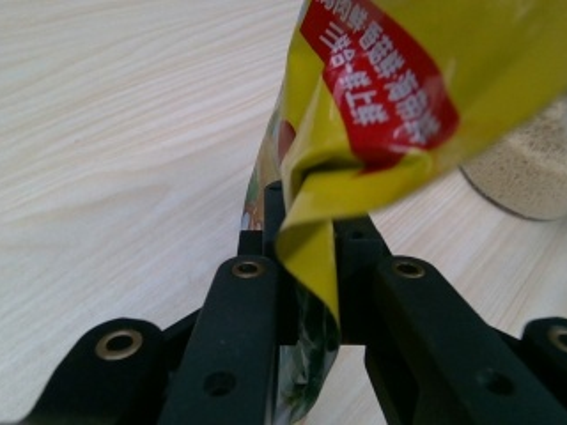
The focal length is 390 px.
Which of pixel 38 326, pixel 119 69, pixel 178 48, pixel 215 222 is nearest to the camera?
pixel 38 326

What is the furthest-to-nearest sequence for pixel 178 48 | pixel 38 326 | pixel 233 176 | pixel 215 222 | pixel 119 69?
1. pixel 178 48
2. pixel 119 69
3. pixel 233 176
4. pixel 215 222
5. pixel 38 326

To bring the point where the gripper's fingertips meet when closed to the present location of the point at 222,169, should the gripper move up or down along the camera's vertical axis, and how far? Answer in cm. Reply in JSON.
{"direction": "up", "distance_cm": 2.6}

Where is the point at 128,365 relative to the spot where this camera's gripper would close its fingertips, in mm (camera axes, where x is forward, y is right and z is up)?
(-56, -31, -20)

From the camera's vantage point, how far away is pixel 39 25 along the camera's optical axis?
26.4 cm

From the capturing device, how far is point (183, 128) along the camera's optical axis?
228 mm

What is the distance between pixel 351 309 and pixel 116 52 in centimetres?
25.7

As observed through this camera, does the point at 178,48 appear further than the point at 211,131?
Yes

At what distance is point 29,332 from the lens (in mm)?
143

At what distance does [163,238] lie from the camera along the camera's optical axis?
18.0 cm

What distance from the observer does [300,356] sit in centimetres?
8.2

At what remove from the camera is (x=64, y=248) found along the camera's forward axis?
167 millimetres

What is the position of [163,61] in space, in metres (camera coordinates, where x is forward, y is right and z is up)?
(0.266, -0.083, 0.106)

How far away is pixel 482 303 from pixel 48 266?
0.202m

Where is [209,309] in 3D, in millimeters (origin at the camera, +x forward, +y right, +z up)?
(65, -13, -16)

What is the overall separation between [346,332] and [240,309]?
0.091 ft

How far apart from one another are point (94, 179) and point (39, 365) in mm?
91

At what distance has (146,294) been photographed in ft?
0.529

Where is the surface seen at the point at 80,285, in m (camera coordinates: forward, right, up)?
(0.158, -0.084, -0.030)

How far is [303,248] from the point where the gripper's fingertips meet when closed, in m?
0.035

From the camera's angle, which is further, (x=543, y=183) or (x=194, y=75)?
(x=194, y=75)

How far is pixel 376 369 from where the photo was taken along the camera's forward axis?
7.5 centimetres

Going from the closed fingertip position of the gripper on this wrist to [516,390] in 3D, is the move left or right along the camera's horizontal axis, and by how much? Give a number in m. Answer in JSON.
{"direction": "right", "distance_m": 0.021}

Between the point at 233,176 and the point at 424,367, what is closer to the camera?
the point at 424,367

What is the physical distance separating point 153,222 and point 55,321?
2.30 inches

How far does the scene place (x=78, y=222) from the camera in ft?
0.578

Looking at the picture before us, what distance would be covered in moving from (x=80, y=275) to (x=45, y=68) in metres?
0.154
